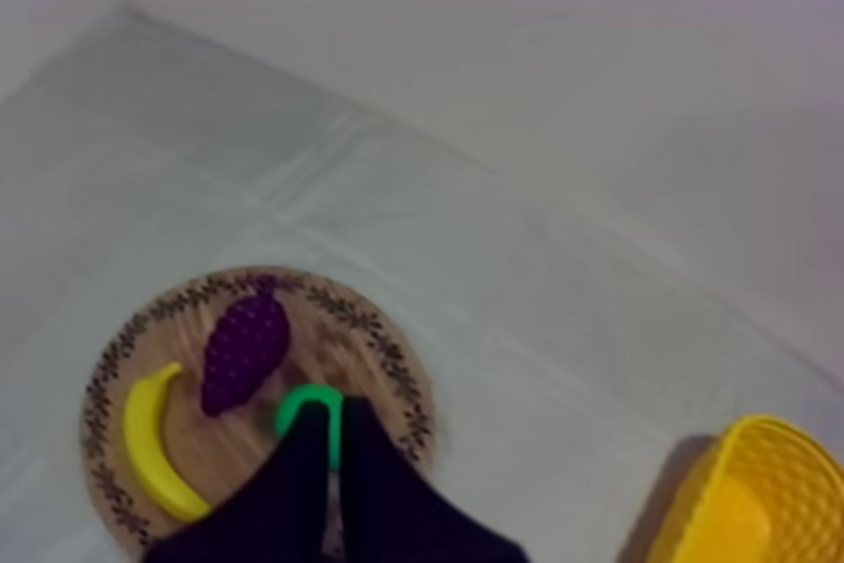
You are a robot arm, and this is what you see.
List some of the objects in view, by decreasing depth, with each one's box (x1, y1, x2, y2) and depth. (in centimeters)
round wooden board: [81, 267, 434, 559], 52.2 cm
purple toy grapes: [201, 280, 290, 416], 47.1 cm
yellow toy banana: [123, 362, 211, 521], 45.9 cm
yellow plastic basket: [648, 415, 844, 563], 43.0 cm

